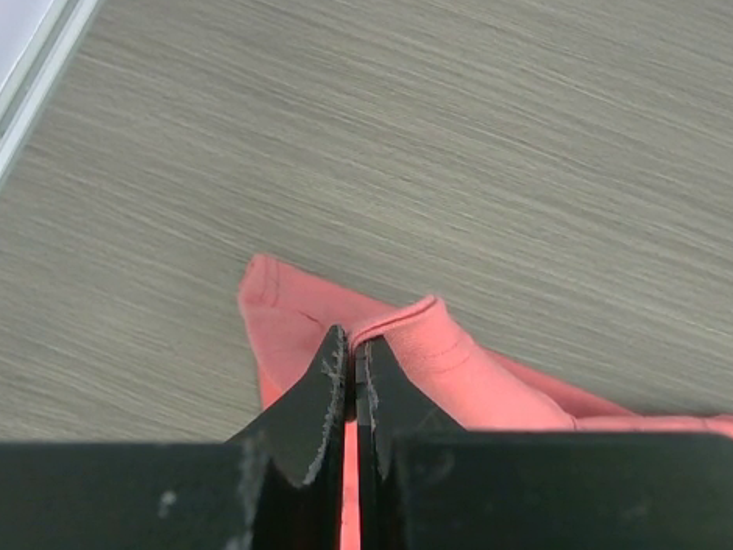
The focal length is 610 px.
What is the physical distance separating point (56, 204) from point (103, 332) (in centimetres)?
9.9

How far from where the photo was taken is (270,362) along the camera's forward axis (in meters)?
0.417

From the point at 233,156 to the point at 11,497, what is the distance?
1.441 feet

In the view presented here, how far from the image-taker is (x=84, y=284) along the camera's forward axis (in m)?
0.421

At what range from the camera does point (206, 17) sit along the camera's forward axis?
1.559 ft

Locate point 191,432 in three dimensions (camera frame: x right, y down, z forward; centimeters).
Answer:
(-11.6, 10.4, 40.7)

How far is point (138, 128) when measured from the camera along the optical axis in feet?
1.475

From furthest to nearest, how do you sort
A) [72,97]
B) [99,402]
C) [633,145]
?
[633,145] > [72,97] > [99,402]

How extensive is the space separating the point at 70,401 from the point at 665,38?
0.545 m

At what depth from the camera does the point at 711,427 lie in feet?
1.429

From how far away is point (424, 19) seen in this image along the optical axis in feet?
1.622

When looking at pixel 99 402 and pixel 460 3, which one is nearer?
pixel 99 402

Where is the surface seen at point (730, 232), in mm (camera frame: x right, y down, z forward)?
(290, -34, 481)

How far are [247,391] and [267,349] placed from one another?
1.23 inches

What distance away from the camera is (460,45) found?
492mm

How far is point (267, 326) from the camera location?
1.390ft

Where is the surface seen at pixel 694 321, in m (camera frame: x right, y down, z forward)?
(0.250, 0.036, 0.462)

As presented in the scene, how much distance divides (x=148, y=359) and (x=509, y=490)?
16.33 inches

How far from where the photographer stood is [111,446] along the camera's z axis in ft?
0.112

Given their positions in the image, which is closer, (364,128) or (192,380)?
(192,380)

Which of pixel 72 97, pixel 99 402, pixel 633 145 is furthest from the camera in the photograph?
pixel 633 145

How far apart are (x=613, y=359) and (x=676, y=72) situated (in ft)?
0.832

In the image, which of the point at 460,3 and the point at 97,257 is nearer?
the point at 97,257
